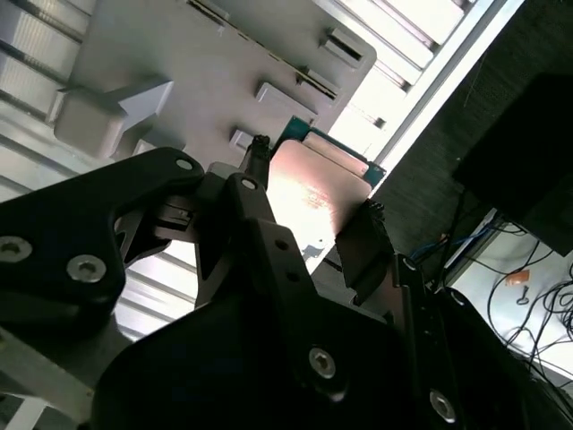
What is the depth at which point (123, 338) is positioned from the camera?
0.213 feet

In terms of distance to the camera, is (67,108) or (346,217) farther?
(67,108)

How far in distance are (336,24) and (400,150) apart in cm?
13.3

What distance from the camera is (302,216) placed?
15.4 centimetres

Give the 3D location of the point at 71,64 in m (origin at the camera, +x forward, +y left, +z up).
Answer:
(0.301, 0.183, 0.128)

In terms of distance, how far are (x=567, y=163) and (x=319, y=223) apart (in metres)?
1.025

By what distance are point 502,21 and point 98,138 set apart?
0.339 m

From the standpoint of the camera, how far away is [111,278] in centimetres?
6.4

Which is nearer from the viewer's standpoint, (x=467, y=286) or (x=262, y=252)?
(x=262, y=252)

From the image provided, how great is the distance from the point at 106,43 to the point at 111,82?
0.102ft

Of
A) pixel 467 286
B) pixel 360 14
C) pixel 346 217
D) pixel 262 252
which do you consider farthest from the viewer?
pixel 467 286

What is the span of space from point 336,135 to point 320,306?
0.288m

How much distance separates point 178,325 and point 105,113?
0.512 ft

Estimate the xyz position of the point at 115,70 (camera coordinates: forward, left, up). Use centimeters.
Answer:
(30.1, 14.5, 12.2)

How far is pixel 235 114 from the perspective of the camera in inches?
12.66

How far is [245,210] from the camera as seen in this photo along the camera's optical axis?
96mm

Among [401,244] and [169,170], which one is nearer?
[169,170]

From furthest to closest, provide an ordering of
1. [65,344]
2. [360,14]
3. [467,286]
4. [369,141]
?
[467,286] > [369,141] > [360,14] > [65,344]

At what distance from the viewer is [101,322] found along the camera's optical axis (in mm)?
63

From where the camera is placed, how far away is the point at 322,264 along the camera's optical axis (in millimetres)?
1406

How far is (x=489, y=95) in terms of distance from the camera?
115.2 cm

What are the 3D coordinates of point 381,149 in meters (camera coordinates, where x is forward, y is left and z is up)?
(0.354, -0.096, 0.064)

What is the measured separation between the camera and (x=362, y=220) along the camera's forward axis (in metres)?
0.146
